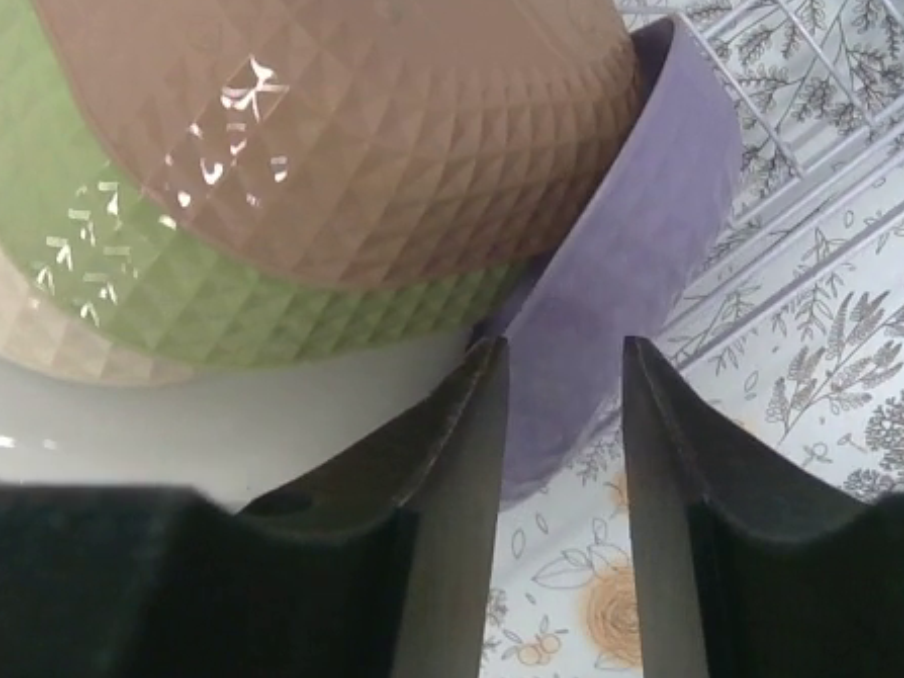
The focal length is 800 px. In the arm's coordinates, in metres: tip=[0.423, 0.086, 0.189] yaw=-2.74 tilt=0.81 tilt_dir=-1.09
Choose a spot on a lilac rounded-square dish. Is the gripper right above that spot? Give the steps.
Lilac rounded-square dish: at (613, 282)
Going straight down, the gripper lands at: (570, 344)
Error right in the picture ≈ 0.009 m
Error up in the picture ≈ 0.013 m
Picture right, in the arm's axes = (cos(yaw), sin(yaw)) = (cos(-2.74), sin(-2.74)) = (-0.920, -0.391)
Picture up, in the arm's axes = (-sin(yaw), cos(yaw)) = (0.391, -0.920)
Move = error right · picture right + error up · picture up = 0.009 · (-0.920, -0.391) + 0.013 · (0.391, -0.920) = (-0.003, -0.015) m
Target = tip + move = (0.423, 0.086) + (-0.003, -0.015) = (0.420, 0.071) m
Distance to move = √((-0.003)² + (-0.015)²) = 0.015 m
Lined up (within 0.02 m)? 0.015 < 0.02, so yes
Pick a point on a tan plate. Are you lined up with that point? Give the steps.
Tan plate: at (330, 19)
Going straight down, the gripper lands at: (570, 344)
Error right in the picture ≈ -0.039 m
Error up in the picture ≈ 0.060 m
Picture right, in the arm's axes = (cos(yaw), sin(yaw)) = (cos(-2.74), sin(-2.74)) = (-0.920, -0.391)
Picture up, in the arm's axes = (-sin(yaw), cos(yaw)) = (0.391, -0.920)
Move = error right · picture right + error up · picture up = -0.039 · (-0.920, -0.391) + 0.060 · (0.391, -0.920) = (0.059, -0.040) m
Target = tip + move = (0.423, 0.086) + (0.059, -0.040) = (0.482, 0.046) m
Distance to move = √(0.059² + (-0.040)²) = 0.071 m
Lined up (within 0.02 m)? 0.071 ≥ 0.02, so no
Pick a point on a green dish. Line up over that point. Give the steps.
Green dish: at (81, 231)
Going straight down, the gripper lands at: (570, 344)
Error right in the picture ≈ -0.084 m
Error up in the picture ≈ 0.024 m
Picture right, in the arm's axes = (cos(yaw), sin(yaw)) = (cos(-2.74), sin(-2.74)) = (-0.920, -0.391)
Picture up, in the arm's axes = (-sin(yaw), cos(yaw)) = (0.391, -0.920)
Move = error right · picture right + error up · picture up = -0.084 · (-0.920, -0.391) + 0.024 · (0.391, -0.920) = (0.087, 0.011) m
Target = tip + move = (0.423, 0.086) + (0.087, 0.011) = (0.510, 0.097) m
Distance to move = √(0.087² + 0.011²) = 0.088 m
Lined up before moving (within 0.02 m)? 0.088 ≥ 0.02, so no
